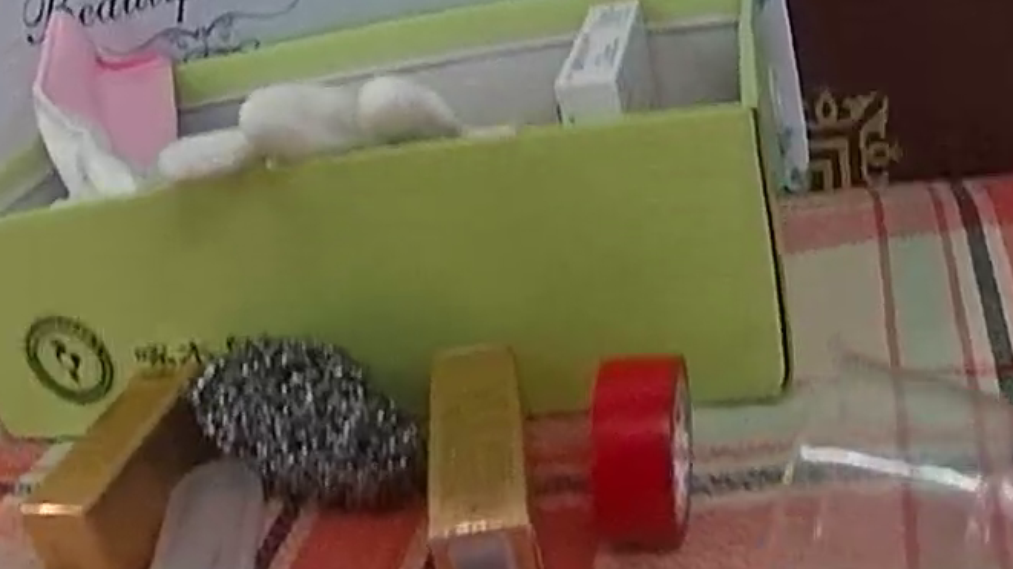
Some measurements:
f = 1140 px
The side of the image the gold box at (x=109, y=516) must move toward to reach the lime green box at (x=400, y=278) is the right.
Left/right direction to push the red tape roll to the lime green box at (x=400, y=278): left.
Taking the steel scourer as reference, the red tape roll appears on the right side in the photo.
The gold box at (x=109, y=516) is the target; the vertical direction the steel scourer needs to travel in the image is down.
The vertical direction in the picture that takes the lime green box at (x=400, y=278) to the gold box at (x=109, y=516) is down.
